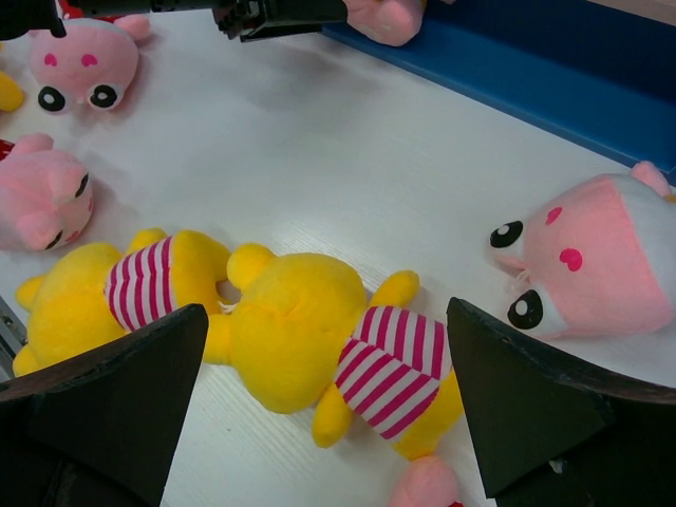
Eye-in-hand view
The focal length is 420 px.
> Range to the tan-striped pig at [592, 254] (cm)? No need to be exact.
25 cm
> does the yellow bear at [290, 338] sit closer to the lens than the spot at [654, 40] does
Yep
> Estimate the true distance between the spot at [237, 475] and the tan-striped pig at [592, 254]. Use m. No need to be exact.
0.31 m
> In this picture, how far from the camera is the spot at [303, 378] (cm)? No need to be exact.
28 cm
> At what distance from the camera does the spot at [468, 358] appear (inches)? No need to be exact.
5 in
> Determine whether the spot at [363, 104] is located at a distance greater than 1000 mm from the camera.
Nope
